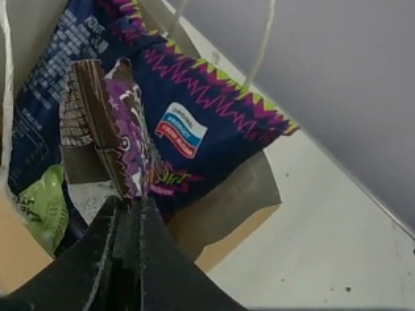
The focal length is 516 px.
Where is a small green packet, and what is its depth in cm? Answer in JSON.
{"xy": [44, 203], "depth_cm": 29.8}
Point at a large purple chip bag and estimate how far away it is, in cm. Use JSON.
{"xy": [174, 109], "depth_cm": 28.4}
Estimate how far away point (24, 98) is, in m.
0.360
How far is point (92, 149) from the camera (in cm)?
14.0
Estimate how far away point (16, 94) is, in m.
0.368
